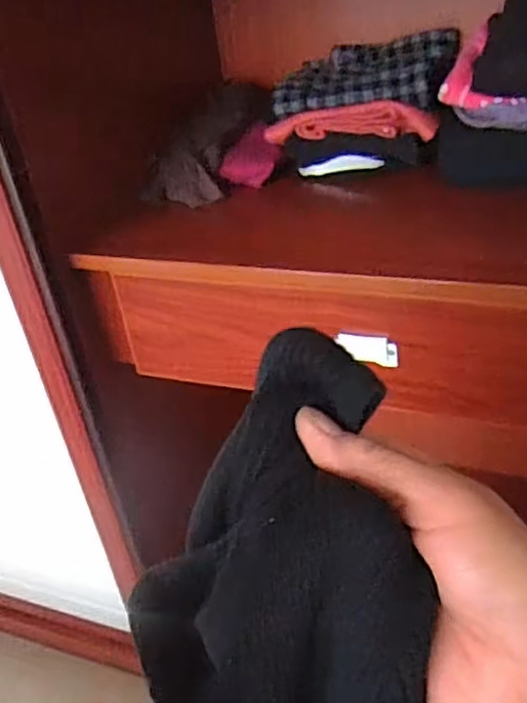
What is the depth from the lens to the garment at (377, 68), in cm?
100.0
